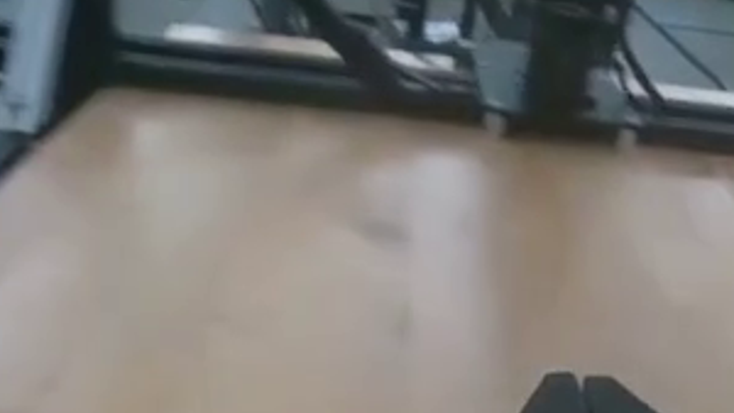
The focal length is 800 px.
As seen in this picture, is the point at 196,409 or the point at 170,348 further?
the point at 170,348

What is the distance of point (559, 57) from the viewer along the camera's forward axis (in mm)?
616

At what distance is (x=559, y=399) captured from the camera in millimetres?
92

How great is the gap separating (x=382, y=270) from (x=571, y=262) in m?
0.112

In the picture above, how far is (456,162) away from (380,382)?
0.260 meters

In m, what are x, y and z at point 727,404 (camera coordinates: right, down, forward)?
(0.166, 0.091, 0.338)

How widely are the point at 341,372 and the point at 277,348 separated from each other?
0.106 feet

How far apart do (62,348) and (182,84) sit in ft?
1.098

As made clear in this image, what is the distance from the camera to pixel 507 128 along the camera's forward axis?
2.056 feet

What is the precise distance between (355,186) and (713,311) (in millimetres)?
236

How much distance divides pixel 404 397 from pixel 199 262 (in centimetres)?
14.5

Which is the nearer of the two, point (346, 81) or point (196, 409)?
point (196, 409)

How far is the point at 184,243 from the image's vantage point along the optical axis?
1.448 ft

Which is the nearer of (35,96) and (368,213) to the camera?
(368,213)

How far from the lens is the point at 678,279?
44.1 cm

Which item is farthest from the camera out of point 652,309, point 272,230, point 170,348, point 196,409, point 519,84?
point 519,84

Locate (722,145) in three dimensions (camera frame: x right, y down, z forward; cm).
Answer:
(29.9, -5.3, 63.4)

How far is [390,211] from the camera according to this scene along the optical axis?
49.3 centimetres

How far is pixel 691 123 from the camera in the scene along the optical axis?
0.640 metres

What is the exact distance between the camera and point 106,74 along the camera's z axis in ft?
2.116

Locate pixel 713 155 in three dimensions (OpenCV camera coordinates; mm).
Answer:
(289, -45, 632)

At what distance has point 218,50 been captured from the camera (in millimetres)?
688

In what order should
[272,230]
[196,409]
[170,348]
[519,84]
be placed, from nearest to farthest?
[196,409], [170,348], [272,230], [519,84]
